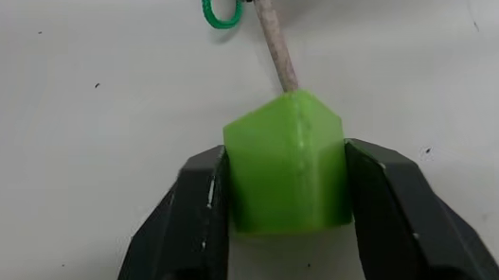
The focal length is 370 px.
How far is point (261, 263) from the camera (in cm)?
8.9
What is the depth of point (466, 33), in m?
0.11
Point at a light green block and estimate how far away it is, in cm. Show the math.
Position in the image: (284, 163)
Endpoints: (278, 96), (294, 232)
Span in the image = sqrt((294 - 278)**2 + (232 - 96)**2) = 137 px
Real span ~ 3.0 cm
Depth = focal length * real span / span in the image = 370 * 3.0 / 137 = 8.1 cm
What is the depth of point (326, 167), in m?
0.08
